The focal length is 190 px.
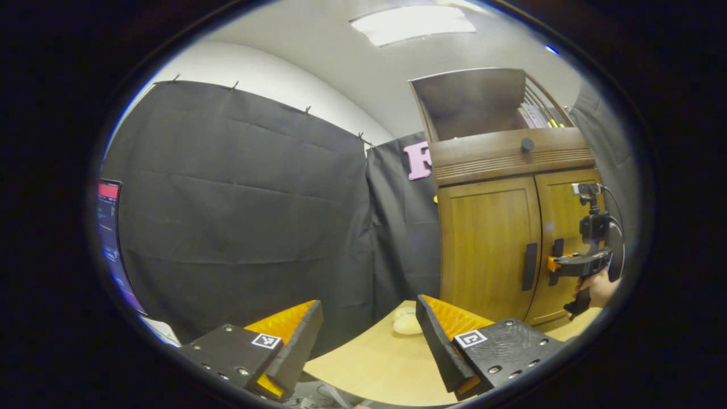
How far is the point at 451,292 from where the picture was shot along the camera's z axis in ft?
1.343

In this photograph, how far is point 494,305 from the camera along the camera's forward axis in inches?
12.85
